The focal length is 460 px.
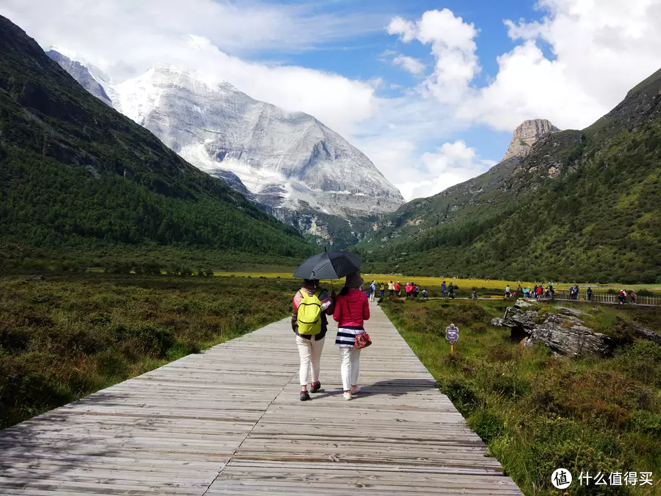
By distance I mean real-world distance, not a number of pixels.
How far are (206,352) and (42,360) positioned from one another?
14.8 ft

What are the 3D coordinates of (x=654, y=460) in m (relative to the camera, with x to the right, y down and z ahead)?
(4.89, 3.20, 6.88)

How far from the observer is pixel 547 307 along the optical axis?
19.6m

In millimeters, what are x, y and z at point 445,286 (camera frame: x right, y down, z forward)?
(12905, 4326, 51406)

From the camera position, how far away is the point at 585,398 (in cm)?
881

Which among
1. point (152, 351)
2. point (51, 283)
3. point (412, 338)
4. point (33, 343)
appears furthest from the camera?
point (51, 283)

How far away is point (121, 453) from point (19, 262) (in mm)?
75414

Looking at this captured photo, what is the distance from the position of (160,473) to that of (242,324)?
49.5 ft

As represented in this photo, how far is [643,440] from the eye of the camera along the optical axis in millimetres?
7355

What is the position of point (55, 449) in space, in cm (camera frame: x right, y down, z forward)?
(-301, 220, 499)

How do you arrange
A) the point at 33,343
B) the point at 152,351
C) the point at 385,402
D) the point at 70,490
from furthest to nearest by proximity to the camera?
1. the point at 152,351
2. the point at 33,343
3. the point at 385,402
4. the point at 70,490

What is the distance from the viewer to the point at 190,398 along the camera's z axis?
7.35 m

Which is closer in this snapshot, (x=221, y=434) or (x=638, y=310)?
(x=221, y=434)

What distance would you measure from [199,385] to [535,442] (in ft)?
18.3

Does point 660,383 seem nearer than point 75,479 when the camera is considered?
No

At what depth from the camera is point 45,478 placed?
4.29 meters

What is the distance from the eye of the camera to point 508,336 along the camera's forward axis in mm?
22406

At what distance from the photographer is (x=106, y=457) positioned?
4828 millimetres

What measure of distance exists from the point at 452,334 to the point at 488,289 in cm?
6607

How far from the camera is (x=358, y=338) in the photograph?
7707 millimetres

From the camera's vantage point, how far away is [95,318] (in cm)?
1372

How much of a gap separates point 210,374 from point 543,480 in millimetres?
6462
